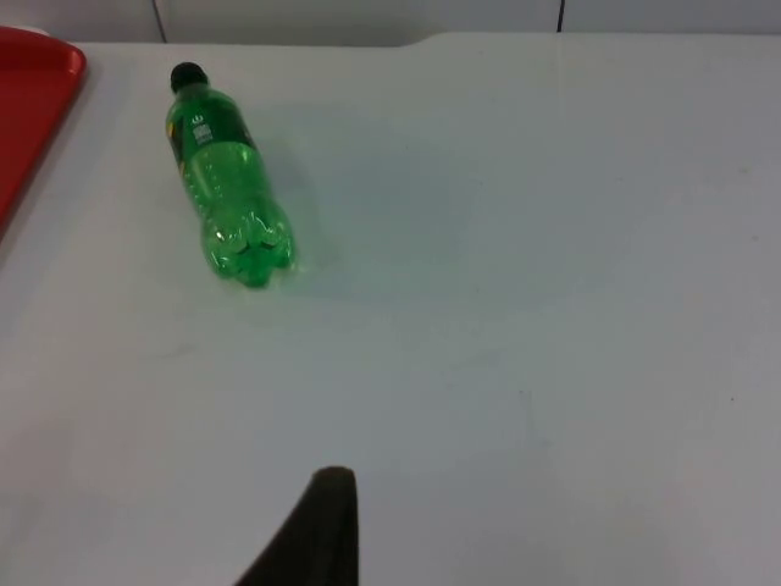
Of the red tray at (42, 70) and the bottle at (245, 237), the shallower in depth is the bottle.
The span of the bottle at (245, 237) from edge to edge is 6 cm.
